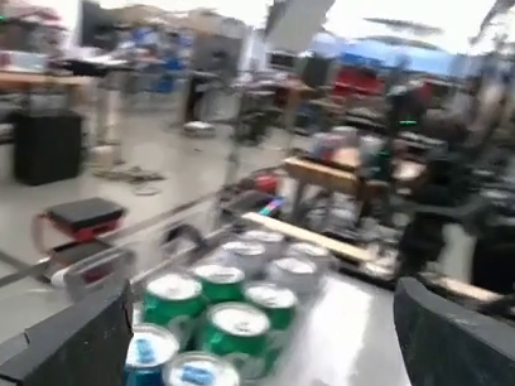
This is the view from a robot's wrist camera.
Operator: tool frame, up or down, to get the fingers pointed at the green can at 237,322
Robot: It's down.
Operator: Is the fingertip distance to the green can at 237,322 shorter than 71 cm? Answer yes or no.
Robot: yes
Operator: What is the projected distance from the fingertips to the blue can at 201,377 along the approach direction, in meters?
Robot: Roughly 0.145 m.
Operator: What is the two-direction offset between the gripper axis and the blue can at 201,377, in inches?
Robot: It's 1.2 in to the left and 5.7 in down.
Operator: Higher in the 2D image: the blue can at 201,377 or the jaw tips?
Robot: The jaw tips are higher in the 2D image.
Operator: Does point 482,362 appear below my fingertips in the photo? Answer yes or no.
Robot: Yes.
